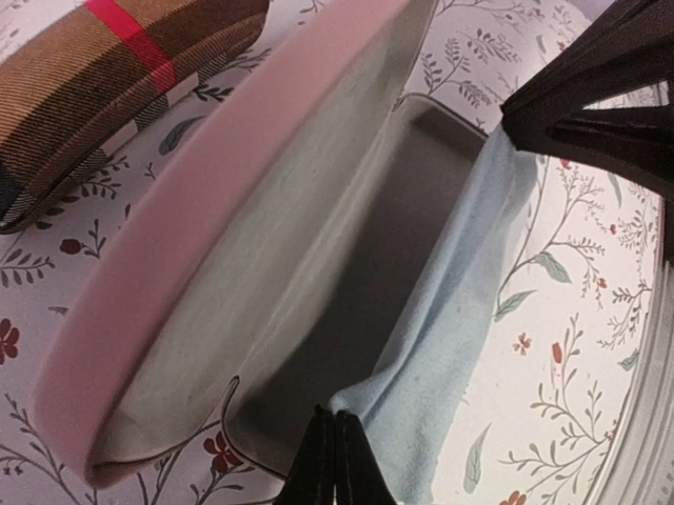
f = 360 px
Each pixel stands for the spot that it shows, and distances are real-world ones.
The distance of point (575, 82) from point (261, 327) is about 12.0 cm.
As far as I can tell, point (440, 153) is 16.2 cm from the camera.
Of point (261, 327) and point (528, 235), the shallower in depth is point (261, 327).
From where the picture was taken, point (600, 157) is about 8.7 cm away.
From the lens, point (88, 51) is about 9.3 cm away.
